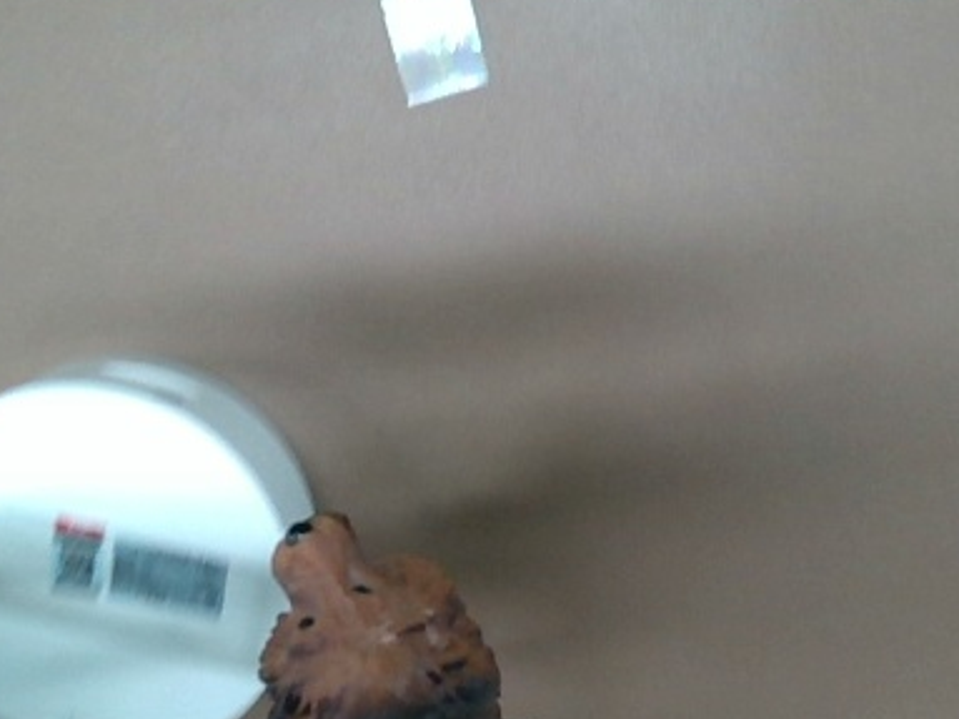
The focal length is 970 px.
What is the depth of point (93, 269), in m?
0.289
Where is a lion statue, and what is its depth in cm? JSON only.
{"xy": [379, 680], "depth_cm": 14.6}
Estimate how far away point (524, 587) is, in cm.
31.1
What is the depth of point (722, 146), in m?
0.273
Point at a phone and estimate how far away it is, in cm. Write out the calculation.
Location: (434, 38)
Endpoints: (391, 50), (476, 28)
Size in the image = sqrt((476 - 391)^2 + (50 - 28)^2) = 88 px
Actual size: about 2.4 cm
Distance = focal length * actual size / size in the image = 970 * 2.4 / 88 = 26.5 cm
